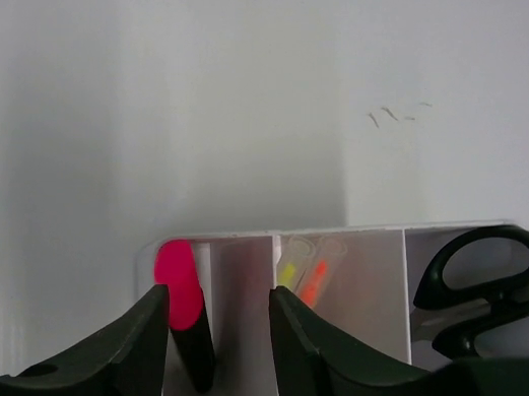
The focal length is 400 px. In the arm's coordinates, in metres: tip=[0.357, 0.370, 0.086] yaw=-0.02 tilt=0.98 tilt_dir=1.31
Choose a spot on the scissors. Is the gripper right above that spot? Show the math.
Scissors: at (453, 332)
Going straight down, the gripper lands at: (198, 294)
Offset right in the image ≈ 0.112 m
Offset up in the image ≈ -0.019 m
Image right, in the arm's axes = (cos(yaw), sin(yaw)) = (cos(-0.02), sin(-0.02)) = (1.000, -0.020)
Image up, in the arm's axes = (-sin(yaw), cos(yaw)) = (0.020, 1.000)
Move = offset right × image right + offset up × image up = 0.112 × (1.000, -0.020) + (-0.019) × (0.020, 1.000) = (0.112, -0.021) m
Goal = tip + move = (0.357, 0.370) + (0.112, -0.021) = (0.469, 0.349) m
Length of the move = √(0.112² + (-0.021)²) = 0.114 m
Lined up (within 0.02 m)? 0.114 ≥ 0.02, so no
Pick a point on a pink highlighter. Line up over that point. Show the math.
Pink highlighter: at (175, 270)
Going straight down, the gripper lands at: (198, 294)
Offset right in the image ≈ -0.011 m
Offset up in the image ≈ 0.011 m
Image right, in the arm's axes = (cos(yaw), sin(yaw)) = (cos(-0.02), sin(-0.02)) = (1.000, -0.020)
Image up, in the arm's axes = (-sin(yaw), cos(yaw)) = (0.020, 1.000)
Move = offset right × image right + offset up × image up = -0.011 × (1.000, -0.020) + 0.011 × (0.020, 1.000) = (-0.011, 0.011) m
Goal = tip + move = (0.357, 0.370) + (-0.011, 0.011) = (0.346, 0.381) m
Length of the move = √((-0.011)² + 0.011²) = 0.016 m
Lined up already (within 0.02 m)? 0.016 < 0.02, so yes
